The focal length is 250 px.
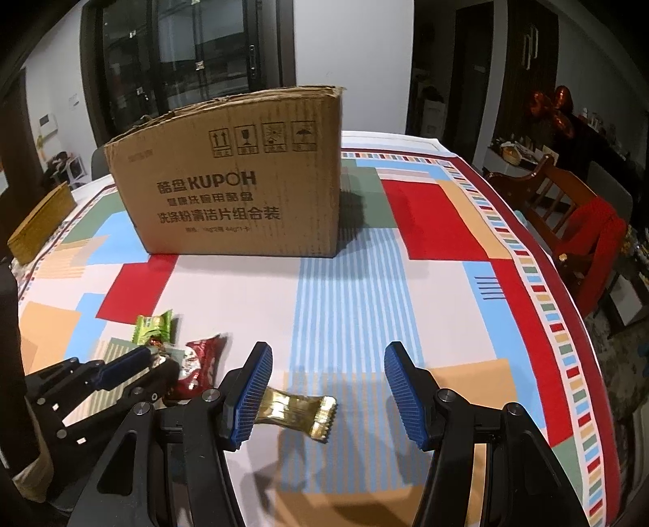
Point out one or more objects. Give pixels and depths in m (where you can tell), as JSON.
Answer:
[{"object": "woven basket", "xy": [41, 223]}, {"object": "colourful patchwork cloth", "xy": [438, 284], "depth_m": 0.219}]

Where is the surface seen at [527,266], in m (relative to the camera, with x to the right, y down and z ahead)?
(0.240, -0.015, 0.231)

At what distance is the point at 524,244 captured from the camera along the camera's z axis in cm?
25.9

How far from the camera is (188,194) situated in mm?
188

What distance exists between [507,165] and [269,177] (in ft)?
7.242

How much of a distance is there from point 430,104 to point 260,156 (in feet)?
11.368

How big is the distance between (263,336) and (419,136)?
11.647 ft

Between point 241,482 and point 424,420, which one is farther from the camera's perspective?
point 241,482

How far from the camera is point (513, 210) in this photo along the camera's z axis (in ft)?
1.918

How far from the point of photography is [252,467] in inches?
4.75

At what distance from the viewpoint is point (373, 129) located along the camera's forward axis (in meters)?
1.179

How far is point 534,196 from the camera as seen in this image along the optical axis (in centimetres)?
54.5

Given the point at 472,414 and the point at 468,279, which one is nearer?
the point at 472,414

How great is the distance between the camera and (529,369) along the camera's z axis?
154 millimetres

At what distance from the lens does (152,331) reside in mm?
173

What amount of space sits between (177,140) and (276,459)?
0.789ft

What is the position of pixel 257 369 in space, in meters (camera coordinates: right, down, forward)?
(-0.029, 0.037, 0.095)
